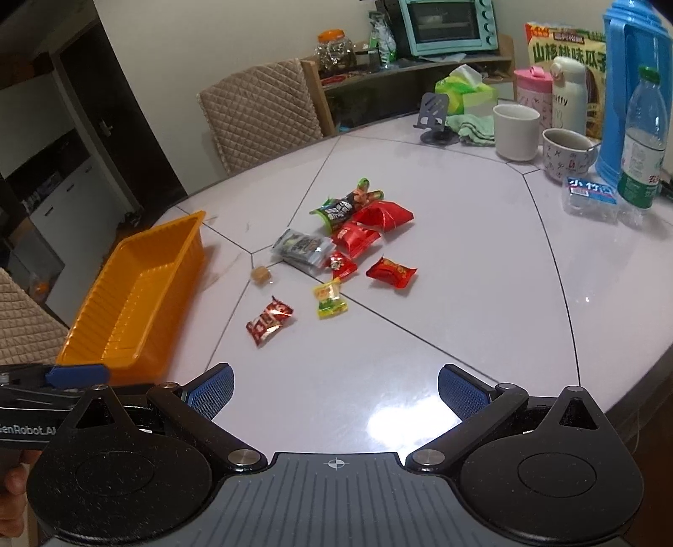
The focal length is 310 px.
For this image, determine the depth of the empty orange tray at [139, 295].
46.8 centimeters or so.
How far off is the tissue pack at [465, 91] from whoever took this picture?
53.3 centimeters from the camera.
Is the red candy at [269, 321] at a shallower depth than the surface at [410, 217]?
yes
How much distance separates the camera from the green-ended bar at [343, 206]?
Roughly 41.6 centimeters from the viewpoint.
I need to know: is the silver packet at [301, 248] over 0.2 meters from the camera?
yes
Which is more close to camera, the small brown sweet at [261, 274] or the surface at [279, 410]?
Closer: the surface at [279, 410]
